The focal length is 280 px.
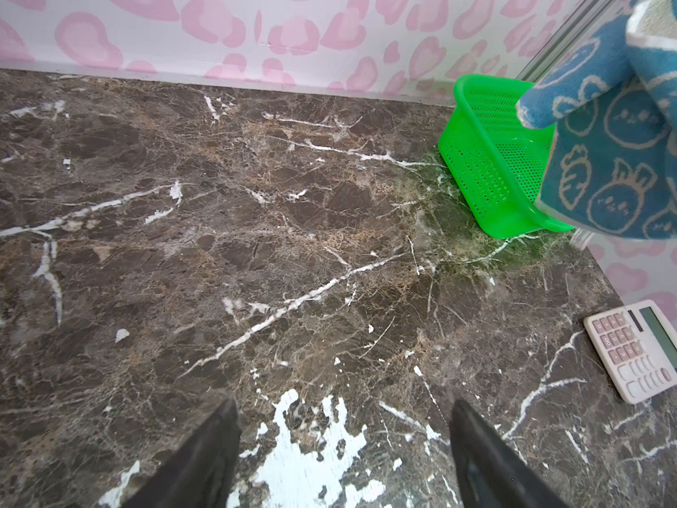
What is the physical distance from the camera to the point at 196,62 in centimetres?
38.6

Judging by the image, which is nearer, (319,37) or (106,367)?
(106,367)

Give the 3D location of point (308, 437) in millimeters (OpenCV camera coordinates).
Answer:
(-26, 152, 254)

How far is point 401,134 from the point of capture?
0.484 metres

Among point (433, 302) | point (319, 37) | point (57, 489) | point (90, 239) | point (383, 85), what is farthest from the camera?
point (383, 85)

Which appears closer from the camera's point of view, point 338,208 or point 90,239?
point 90,239

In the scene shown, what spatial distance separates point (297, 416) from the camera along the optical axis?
25.8cm

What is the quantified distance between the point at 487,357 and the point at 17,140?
547mm

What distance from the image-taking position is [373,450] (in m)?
0.268

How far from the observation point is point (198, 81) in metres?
0.378

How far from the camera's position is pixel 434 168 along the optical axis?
476mm

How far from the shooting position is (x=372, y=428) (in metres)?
0.276

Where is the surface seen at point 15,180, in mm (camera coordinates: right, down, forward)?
(-290, -61, 258)

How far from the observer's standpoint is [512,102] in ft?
1.679

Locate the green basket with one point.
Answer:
(491,167)

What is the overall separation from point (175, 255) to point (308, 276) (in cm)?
13.2

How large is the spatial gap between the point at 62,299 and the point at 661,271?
867 mm

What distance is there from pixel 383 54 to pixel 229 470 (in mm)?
554
